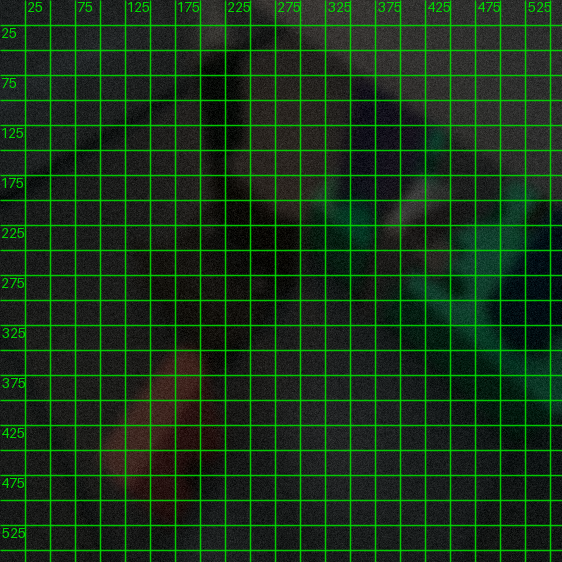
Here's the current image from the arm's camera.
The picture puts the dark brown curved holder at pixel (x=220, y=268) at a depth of 34.2 centimeters.
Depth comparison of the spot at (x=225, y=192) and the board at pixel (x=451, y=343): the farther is the spot at (x=225, y=192).
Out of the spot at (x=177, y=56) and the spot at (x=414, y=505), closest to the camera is the spot at (x=414, y=505).
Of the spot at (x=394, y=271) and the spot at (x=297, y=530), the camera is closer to the spot at (x=394, y=271).
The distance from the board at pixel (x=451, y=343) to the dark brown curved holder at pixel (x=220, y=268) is 21.3 centimeters.
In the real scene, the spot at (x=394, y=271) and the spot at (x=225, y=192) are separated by 26.2 centimeters, point to point.
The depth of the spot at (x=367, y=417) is 28.6 centimeters.
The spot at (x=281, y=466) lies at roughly 26.8 centimeters from the camera.
